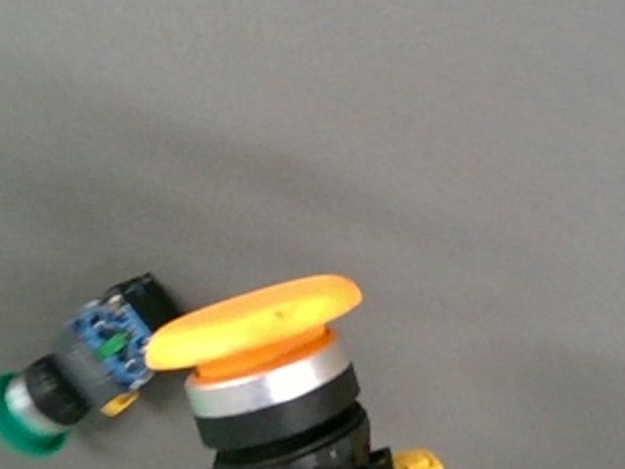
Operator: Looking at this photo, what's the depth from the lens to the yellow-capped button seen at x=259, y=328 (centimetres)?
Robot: approximately 13.5 centimetres
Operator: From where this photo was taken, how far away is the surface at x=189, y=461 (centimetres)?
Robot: approximately 32.8 centimetres
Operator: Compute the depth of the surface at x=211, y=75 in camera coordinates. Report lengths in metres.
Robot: approximately 0.295 metres
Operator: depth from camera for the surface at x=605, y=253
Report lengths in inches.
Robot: approximately 10.8 inches
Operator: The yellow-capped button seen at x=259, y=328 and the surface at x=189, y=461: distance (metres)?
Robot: approximately 0.213 metres
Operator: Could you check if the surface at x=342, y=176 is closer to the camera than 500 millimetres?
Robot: yes
